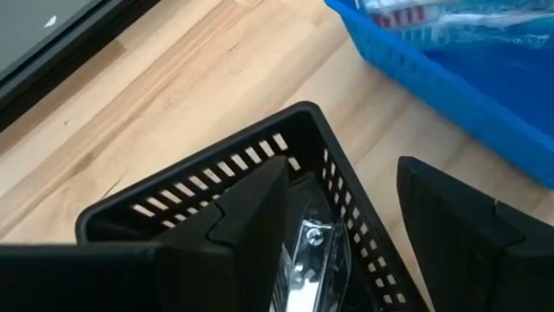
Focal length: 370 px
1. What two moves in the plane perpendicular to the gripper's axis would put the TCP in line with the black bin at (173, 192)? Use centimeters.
left by 7.2 / down by 3.4
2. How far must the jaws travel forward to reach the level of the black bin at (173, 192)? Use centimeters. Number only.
4.3
